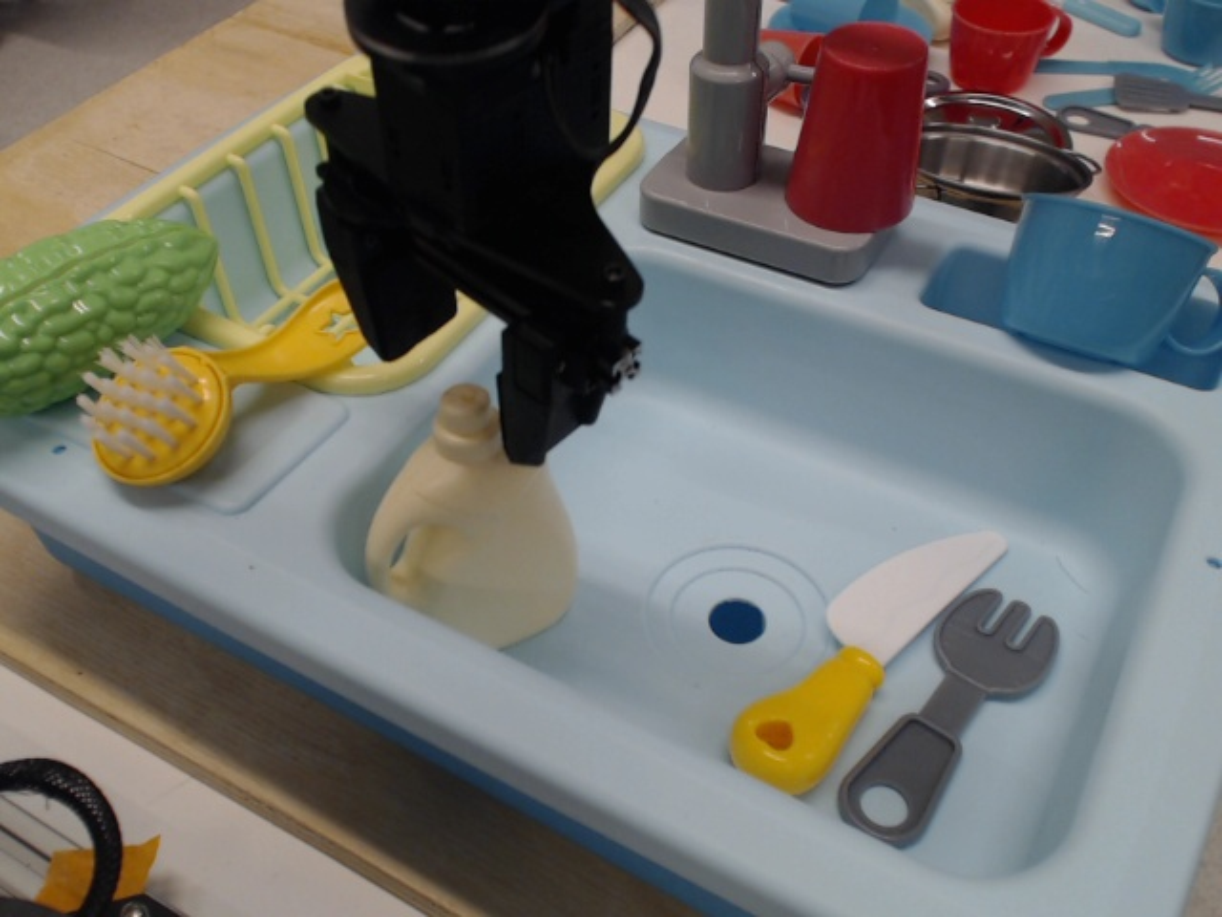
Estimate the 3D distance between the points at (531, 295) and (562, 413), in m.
0.04
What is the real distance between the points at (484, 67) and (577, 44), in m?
0.03
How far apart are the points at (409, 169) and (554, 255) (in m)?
0.04
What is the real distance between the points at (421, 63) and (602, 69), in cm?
5.1
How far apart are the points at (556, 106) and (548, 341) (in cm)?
5.0
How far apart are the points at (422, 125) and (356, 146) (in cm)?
3.8
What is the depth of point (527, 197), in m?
0.26
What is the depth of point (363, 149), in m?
0.27
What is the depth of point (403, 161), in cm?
24.9
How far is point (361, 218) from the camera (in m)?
0.28
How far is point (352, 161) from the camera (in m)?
0.28
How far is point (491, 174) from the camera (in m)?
0.24
